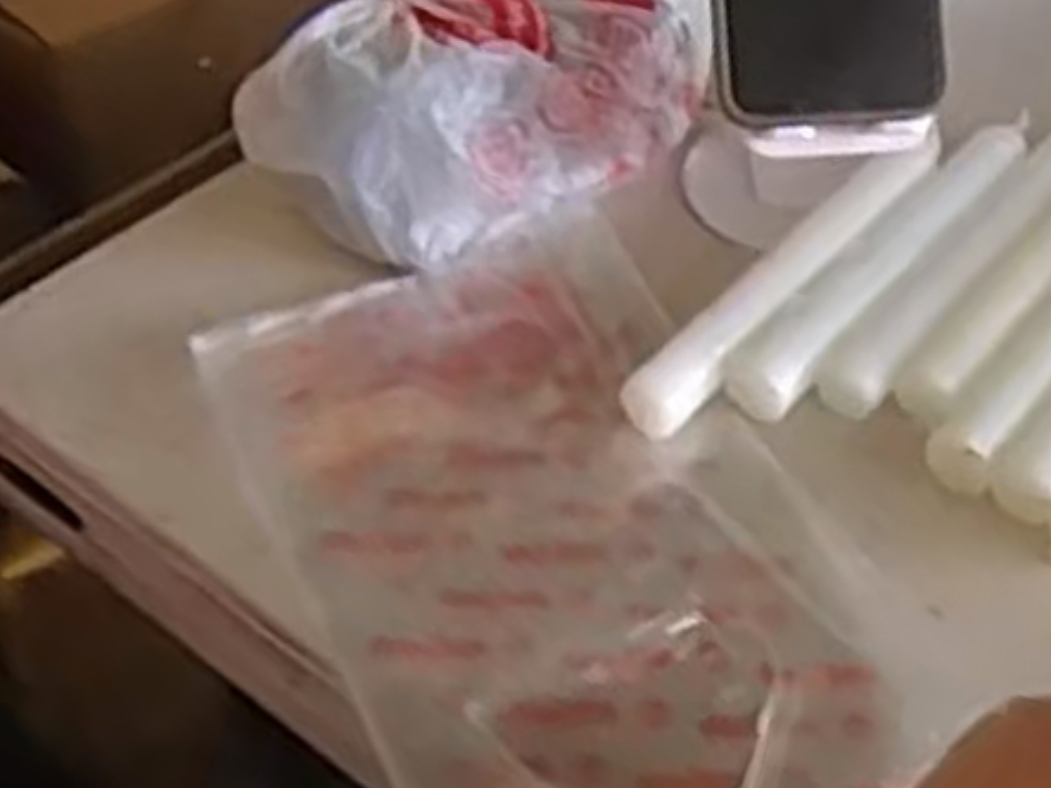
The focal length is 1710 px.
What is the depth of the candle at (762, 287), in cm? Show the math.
Endpoints: (631, 424), (936, 138)
Actual size ≈ 14.9 cm
Size in pixels = √((936 − 631)² + (424 − 138)²) = 418 px
Depth = focal length × actual size / size in pixels = 1710 × 14.9 / 418 = 61.0 cm
